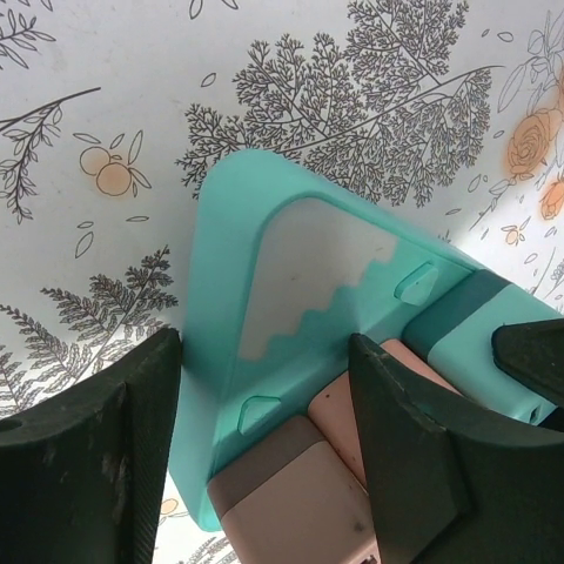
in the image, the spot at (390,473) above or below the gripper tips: below
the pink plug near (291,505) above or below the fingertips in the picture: below
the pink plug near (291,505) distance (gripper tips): 1.9 in
